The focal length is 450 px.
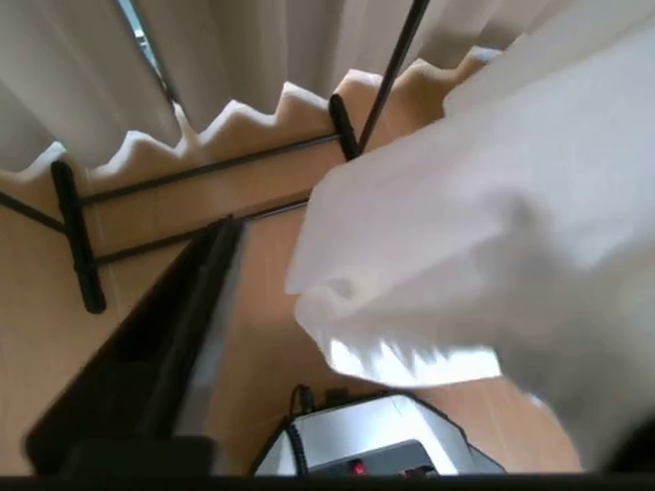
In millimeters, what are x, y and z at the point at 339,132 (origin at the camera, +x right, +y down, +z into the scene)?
(34, -317, 1255)

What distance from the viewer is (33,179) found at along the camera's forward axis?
1.152 meters

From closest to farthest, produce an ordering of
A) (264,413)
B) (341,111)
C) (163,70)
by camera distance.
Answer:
(163,70)
(264,413)
(341,111)

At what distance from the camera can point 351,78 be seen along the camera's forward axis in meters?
1.303

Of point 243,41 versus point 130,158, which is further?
point 130,158

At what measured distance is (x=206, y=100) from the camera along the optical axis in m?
1.092

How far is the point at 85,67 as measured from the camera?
0.892 metres

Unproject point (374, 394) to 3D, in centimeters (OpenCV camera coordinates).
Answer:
(9.7, 30.6, 90.9)

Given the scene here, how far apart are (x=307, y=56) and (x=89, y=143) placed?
1.841 feet

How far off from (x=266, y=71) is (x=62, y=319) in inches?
30.25

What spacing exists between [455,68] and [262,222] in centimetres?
75.6

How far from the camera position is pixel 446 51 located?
4.068ft

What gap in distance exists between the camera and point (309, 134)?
126.3 centimetres

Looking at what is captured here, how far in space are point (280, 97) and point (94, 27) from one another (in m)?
0.527

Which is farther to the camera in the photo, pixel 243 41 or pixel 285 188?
pixel 285 188

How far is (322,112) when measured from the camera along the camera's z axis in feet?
4.201

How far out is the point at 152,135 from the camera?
115.3 cm

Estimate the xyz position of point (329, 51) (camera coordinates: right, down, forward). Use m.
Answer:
(0.006, -0.461, 1.055)

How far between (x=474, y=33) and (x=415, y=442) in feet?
3.316

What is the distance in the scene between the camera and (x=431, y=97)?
1.328m

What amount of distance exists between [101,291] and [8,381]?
279mm

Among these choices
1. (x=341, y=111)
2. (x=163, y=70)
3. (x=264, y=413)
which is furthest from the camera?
(x=341, y=111)

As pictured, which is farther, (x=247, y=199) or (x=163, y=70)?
(x=247, y=199)
